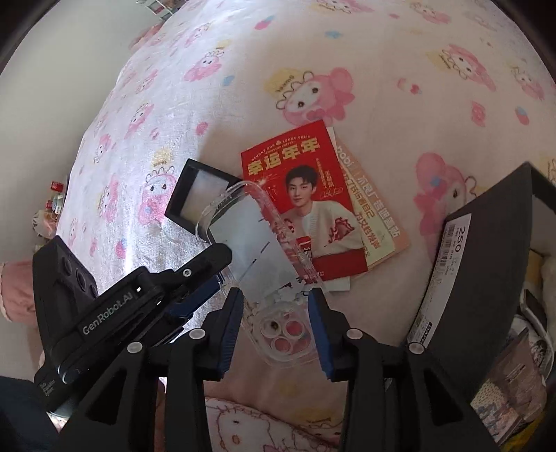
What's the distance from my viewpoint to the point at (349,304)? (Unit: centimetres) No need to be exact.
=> 14 centimetres
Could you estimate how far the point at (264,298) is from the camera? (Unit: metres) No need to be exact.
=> 0.17 metres
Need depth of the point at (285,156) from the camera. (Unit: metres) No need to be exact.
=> 0.17 metres
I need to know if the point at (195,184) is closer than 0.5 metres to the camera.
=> Yes
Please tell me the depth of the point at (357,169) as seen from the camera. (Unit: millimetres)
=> 152 millimetres
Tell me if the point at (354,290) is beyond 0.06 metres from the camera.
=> Yes
